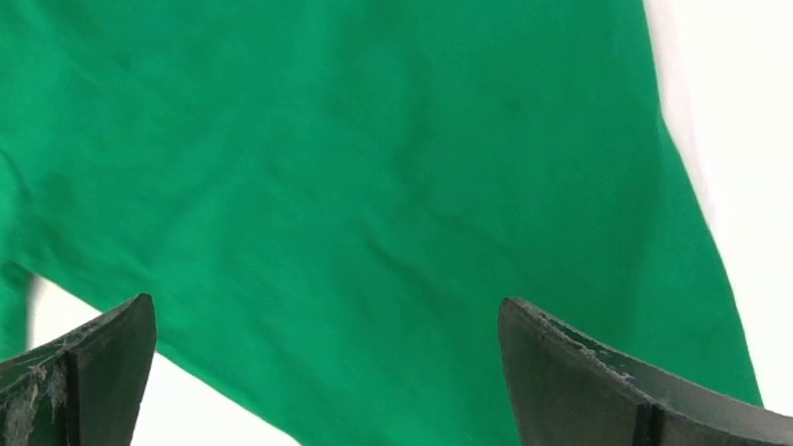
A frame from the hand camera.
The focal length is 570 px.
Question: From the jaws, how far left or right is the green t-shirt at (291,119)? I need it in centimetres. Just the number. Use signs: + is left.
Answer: +1.5

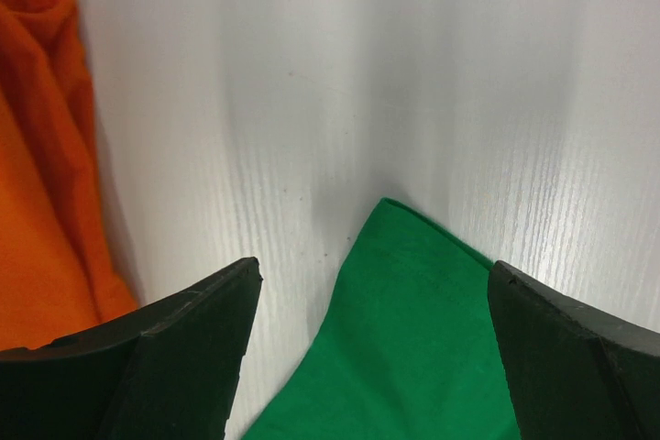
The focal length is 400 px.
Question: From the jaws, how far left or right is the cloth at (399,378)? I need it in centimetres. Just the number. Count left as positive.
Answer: -1.5

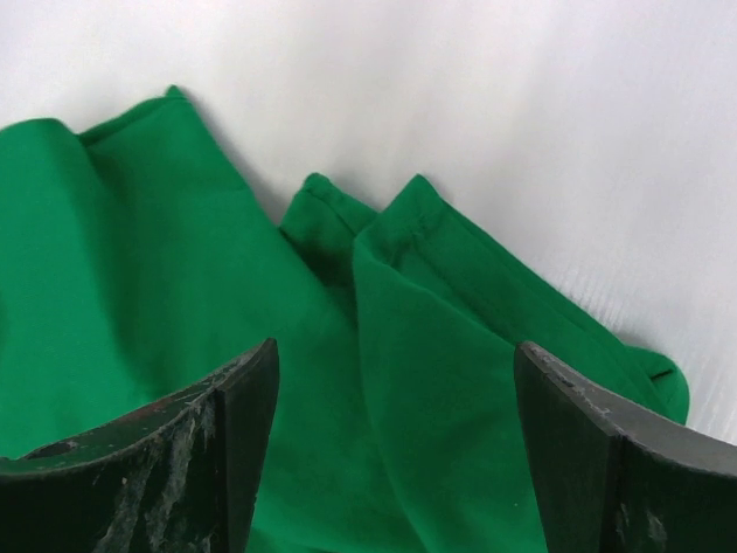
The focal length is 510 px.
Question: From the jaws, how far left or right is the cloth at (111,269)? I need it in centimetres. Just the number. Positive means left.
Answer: +9.9

